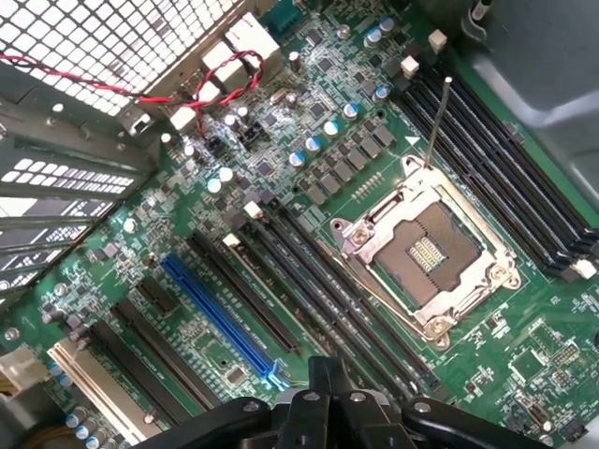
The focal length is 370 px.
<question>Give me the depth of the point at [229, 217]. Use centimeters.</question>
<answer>21.9 cm</answer>
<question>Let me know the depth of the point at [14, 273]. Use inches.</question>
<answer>7.6 in</answer>
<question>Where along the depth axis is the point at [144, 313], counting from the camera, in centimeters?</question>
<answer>22.5 cm</answer>
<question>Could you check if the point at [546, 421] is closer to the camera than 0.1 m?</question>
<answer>No</answer>
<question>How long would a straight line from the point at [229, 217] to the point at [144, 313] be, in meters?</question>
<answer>0.080 m</answer>
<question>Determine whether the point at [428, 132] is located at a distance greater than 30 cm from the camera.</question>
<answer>No</answer>
